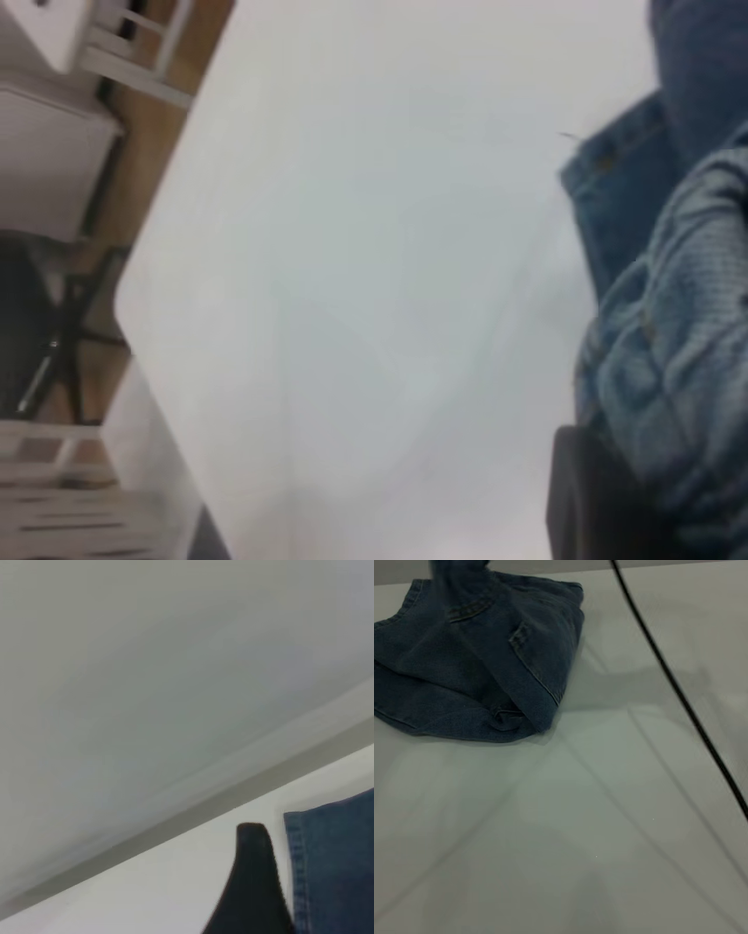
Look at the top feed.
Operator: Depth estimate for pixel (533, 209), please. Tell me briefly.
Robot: Somewhere near 0.360 m.
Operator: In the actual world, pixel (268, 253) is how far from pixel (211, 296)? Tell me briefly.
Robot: Straight line: 0.082 m.
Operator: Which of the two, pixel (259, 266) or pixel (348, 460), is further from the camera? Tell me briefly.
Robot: Pixel (259, 266) is further.
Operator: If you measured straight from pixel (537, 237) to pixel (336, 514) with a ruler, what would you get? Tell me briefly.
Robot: 0.206 m or so.
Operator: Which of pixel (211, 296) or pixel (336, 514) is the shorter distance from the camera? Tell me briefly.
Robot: Pixel (336, 514), it seems.
